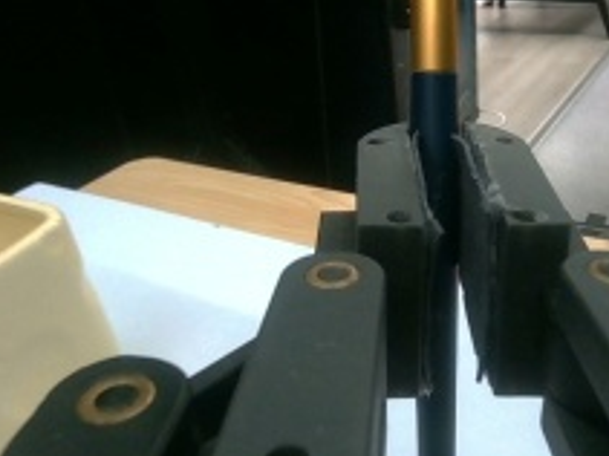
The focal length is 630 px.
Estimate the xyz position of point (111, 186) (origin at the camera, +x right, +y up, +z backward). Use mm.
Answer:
(-169, 38, -585)

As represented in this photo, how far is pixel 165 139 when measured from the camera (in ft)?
5.049

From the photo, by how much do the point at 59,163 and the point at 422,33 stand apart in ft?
4.512

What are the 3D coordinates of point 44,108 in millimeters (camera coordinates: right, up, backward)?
(-510, 241, -1316)

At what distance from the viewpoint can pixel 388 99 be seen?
152.0 cm

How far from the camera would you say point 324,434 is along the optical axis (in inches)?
2.11

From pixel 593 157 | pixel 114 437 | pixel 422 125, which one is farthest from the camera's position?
pixel 593 157

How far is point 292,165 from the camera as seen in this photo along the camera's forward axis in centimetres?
154.3

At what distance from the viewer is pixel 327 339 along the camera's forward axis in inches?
2.55

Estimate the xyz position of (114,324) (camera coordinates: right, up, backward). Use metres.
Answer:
(-0.106, -0.054, -0.374)

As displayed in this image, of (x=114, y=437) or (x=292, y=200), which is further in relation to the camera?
(x=292, y=200)

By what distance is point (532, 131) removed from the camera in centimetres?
213.2

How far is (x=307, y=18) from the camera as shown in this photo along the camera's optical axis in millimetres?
1300

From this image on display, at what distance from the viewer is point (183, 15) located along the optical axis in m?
1.410

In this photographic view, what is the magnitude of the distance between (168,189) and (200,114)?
98.4 cm

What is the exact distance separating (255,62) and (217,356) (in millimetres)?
1205

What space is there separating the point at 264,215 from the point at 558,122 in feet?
6.475

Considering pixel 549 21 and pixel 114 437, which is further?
pixel 549 21

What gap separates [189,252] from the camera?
429mm

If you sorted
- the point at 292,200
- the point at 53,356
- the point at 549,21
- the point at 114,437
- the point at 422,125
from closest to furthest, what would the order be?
the point at 114,437, the point at 422,125, the point at 53,356, the point at 292,200, the point at 549,21

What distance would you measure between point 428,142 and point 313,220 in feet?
1.230

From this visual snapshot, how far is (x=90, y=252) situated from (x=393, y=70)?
1171mm

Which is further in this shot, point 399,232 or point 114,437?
point 399,232
